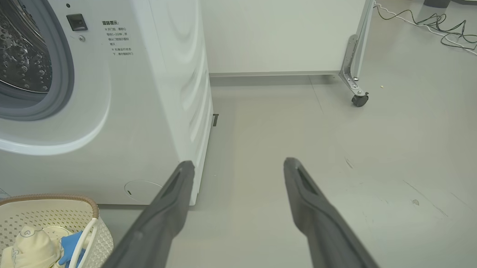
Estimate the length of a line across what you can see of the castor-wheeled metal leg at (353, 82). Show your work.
True span ≈ 25.6 cm
Edges: (347, 48), (357, 106)
Span in pixels = sqrt((357 - 347)^2 + (106 - 48)^2) = 59 px
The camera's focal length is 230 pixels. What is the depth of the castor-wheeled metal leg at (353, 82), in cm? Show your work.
Depth = focal length * true span / span in pixels = 230 * 25.6 / 59 = 99.8 cm
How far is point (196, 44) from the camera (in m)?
0.60
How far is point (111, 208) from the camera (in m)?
0.62
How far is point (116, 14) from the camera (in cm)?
28.3
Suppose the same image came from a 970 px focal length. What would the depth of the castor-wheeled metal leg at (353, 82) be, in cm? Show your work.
Depth = focal length * true span / span in pixels = 970 * 25.6 / 59 = 420.9 cm
